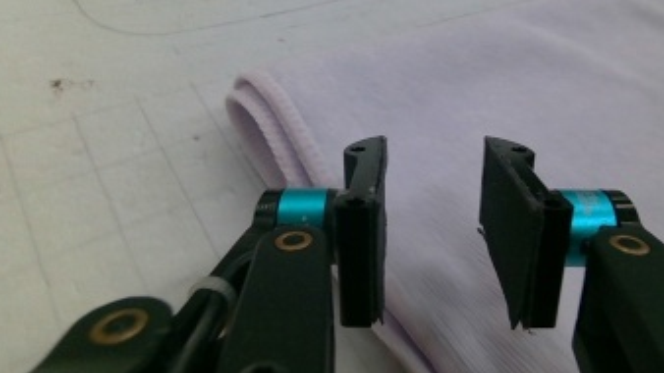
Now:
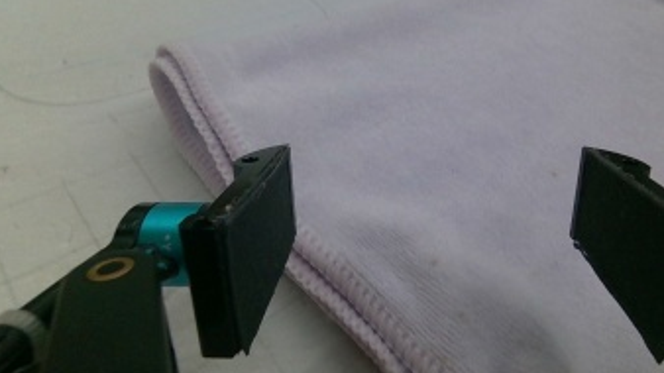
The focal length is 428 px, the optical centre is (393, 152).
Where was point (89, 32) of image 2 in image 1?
out of view
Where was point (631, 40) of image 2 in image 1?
[657, 29]
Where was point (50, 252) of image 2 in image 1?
[126, 152]
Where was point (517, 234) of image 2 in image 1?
hidden
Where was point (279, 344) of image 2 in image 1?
hidden
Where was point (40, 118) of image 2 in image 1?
[117, 44]
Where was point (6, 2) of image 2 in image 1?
out of view
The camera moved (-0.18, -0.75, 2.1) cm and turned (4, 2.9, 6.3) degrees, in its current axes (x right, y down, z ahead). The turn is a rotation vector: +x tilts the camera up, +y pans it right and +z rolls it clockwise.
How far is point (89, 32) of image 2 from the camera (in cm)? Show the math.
Match in image 1: out of view, so can't triangulate
Depth by eye: about 17.9 cm
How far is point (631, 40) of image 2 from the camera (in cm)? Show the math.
Match in image 1: (657, 29)
Lens distortion: small
With the camera's turn undone = (657, 29) rotated by (-4, -2.9, -6.3) degrees = (611, 38)
Shift in x = 611 - 631 = -20 px
Pixels from centre = 611 - 393 = 218 px
Depth = (focal length * move right - pixels from centre * move ahead) / shift = (428 * (-0.18) - 218 * 2.1) / (-20) = (-77.04 - 457.8) / (-20) = -534.84 / (-20) = 26.7 cm
